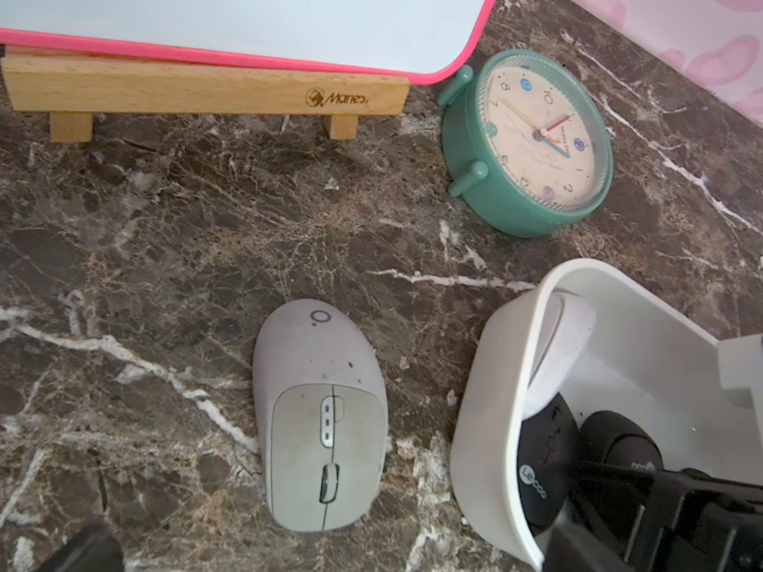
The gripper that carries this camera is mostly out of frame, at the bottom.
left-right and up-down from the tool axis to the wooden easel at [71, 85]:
0.11 m to the left, 0.08 m up
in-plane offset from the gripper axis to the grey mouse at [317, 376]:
0.01 m to the left, 0.04 m down
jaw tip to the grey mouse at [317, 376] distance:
0.12 m
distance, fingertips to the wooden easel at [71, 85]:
0.19 m
